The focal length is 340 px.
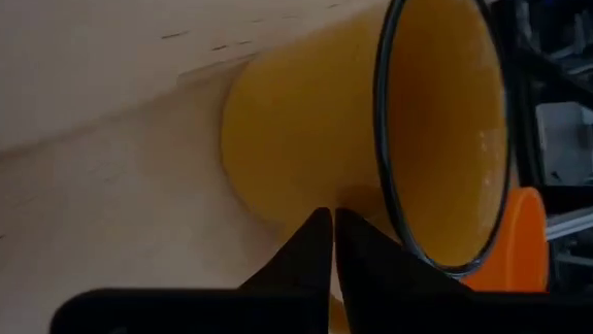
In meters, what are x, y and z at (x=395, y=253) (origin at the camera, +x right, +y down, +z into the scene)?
(0.021, 0.019, 0.072)

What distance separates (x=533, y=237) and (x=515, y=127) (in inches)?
12.80

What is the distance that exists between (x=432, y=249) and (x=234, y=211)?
3.61 inches

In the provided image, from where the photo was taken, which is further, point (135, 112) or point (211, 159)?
point (211, 159)

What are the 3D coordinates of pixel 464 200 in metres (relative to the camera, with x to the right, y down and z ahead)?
(0.077, 0.015, 0.151)

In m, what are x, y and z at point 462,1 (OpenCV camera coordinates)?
(0.064, -0.064, 0.127)

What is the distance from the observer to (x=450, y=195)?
0.154m

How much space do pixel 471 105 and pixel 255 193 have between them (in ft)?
0.359

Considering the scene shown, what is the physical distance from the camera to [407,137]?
0.542ft

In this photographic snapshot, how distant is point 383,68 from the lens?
0.089m

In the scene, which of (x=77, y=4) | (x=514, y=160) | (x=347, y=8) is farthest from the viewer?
(x=514, y=160)

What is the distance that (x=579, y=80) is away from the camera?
0.422 metres

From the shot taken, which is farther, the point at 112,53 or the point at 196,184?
the point at 196,184

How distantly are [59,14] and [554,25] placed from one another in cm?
281.6

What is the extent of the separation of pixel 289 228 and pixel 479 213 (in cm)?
8.5

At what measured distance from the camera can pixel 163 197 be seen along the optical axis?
0.141 metres

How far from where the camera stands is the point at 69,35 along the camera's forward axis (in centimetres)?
11.9

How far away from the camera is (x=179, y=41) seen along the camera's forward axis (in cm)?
14.6

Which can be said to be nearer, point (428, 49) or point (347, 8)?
point (428, 49)

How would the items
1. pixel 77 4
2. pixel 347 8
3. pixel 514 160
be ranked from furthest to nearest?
pixel 514 160
pixel 347 8
pixel 77 4

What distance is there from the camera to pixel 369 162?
9.6cm

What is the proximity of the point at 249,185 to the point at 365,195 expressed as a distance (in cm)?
6.8

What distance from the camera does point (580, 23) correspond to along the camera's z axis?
2.028 m
